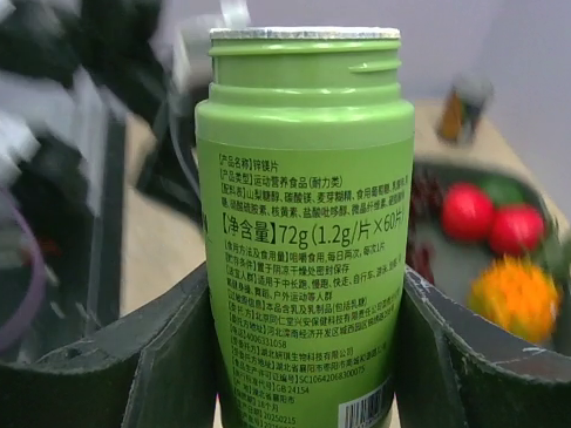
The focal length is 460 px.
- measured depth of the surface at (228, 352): 11.0 centimetres
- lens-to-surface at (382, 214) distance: 9.6 centimetres
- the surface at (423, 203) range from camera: 67.0 centimetres
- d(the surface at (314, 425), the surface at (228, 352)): 2.6 centimetres
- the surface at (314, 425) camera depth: 10.6 centimetres
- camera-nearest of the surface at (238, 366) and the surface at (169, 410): The surface at (169, 410)
